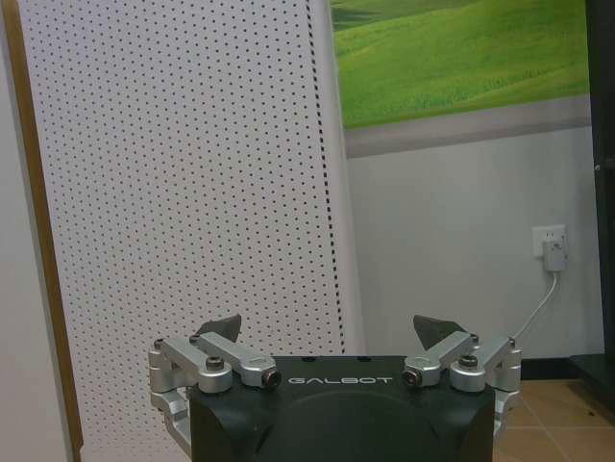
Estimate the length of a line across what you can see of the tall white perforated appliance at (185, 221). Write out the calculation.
Actual size ~ 54.8 cm
Edge pixels: (53, 235), (349, 204)
Size in pixels = sqrt((349 - 53)**2 + (235 - 204)**2) = 298 px
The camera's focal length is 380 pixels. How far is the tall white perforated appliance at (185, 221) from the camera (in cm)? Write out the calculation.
Distance from the camera = focal length * actual size / size in pixels = 380 * 54.8 / 298 = 69.9 cm
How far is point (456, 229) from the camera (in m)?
1.08
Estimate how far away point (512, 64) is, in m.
1.02
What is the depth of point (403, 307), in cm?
112.7
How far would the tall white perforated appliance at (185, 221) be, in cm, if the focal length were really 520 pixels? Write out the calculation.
Distance from the camera = focal length * actual size / size in pixels = 520 * 54.8 / 298 = 95.6 cm
